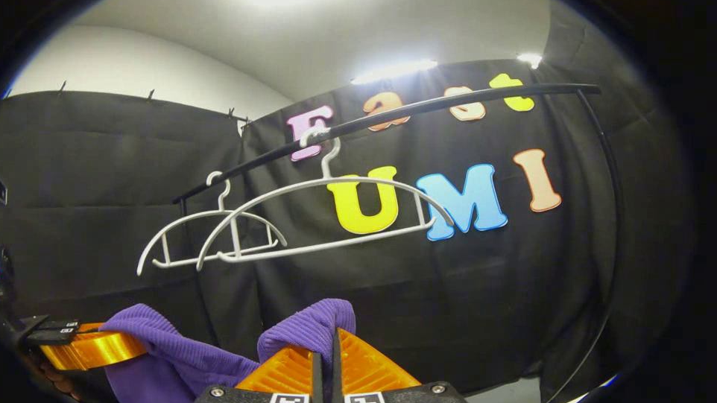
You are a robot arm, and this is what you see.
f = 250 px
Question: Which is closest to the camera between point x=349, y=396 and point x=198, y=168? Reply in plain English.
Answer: Comparing point x=349, y=396 with point x=198, y=168, the nearer to the camera is point x=349, y=396.

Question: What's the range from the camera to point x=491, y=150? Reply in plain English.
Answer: From the viewpoint of this photo, point x=491, y=150 is 90.0 cm away.

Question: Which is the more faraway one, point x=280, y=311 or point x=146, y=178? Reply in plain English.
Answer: Seen from the camera, of point x=280, y=311 and point x=146, y=178 the further one is point x=280, y=311.

